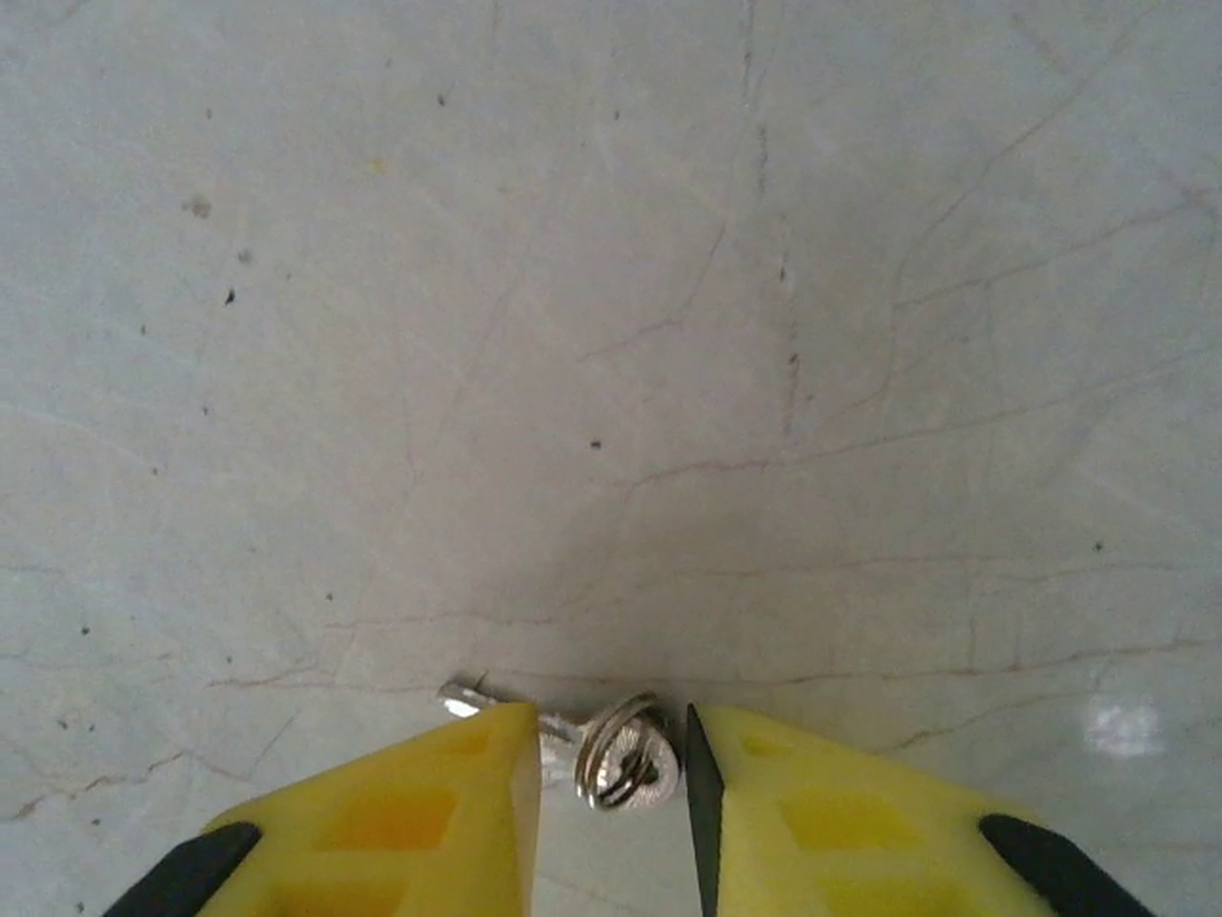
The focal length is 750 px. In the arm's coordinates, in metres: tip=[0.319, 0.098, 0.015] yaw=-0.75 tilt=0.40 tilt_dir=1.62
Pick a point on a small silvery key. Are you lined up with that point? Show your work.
Small silvery key: at (629, 753)
Spot straight below the gripper: (617, 737)
Offset right in the picture ~ 0.002 m
Offset up in the picture ~ -0.002 m
Picture right, in the arm's axes = (cos(yaw), sin(yaw)) = (cos(-0.75), sin(-0.75)) = (0.732, -0.682)
Picture up, in the arm's axes = (-sin(yaw), cos(yaw)) = (0.682, 0.732)
Move = offset right * picture right + offset up * picture up = 0.002 * (0.732, -0.682) + (-0.002) * (0.682, 0.732) = (0.000, -0.003) m
New position = tip + move = (0.319, 0.098) + (0.000, -0.003) = (0.319, 0.095) m
Distance to move = sqrt(0.000**2 + (-0.003)**2) = 0.003 m
Lined up (within 0.02 m)? 0.003 < 0.02, so yes
